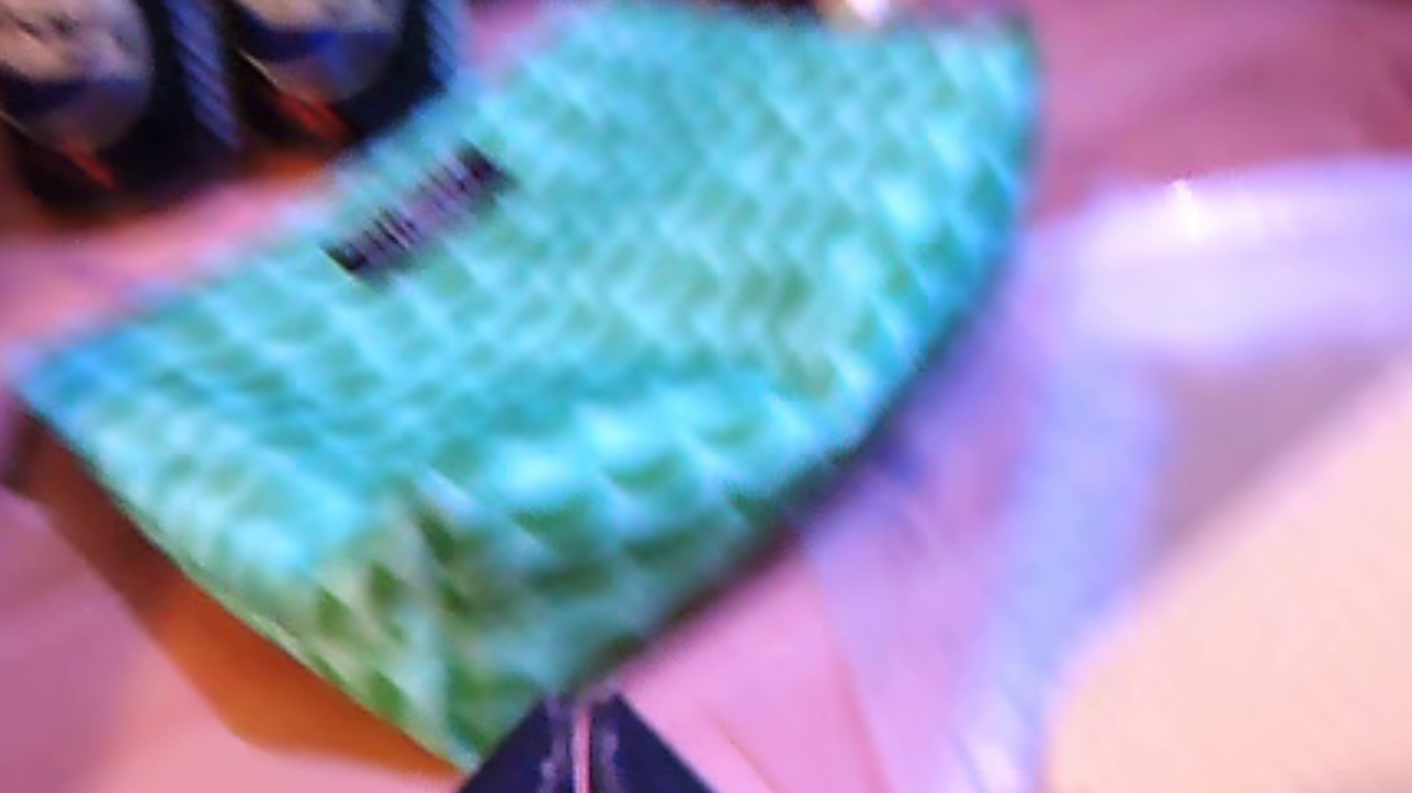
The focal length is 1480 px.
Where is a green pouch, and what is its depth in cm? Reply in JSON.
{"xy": [577, 370], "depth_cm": 32.7}
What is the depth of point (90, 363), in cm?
32.8
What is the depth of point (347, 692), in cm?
28.1
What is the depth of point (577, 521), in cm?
26.2
